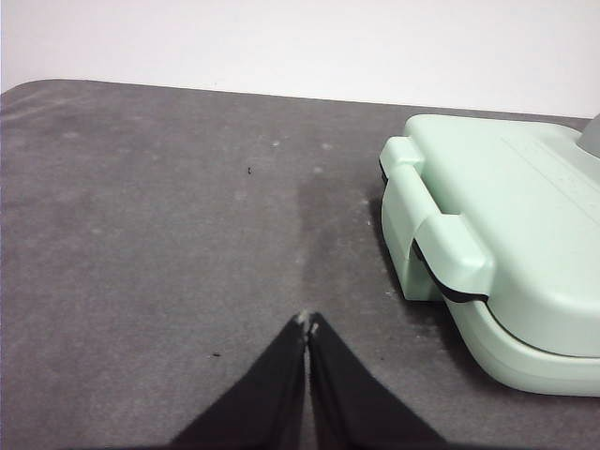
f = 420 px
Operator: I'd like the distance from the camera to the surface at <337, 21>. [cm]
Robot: Its depth is about 63.6 cm.
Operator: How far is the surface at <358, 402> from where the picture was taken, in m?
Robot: Roughly 0.076 m from the viewpoint.
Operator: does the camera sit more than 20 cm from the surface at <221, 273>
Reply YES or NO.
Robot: YES.
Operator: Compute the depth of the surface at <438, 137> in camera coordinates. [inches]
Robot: 13.4 in.
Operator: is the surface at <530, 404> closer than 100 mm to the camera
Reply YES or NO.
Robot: NO.
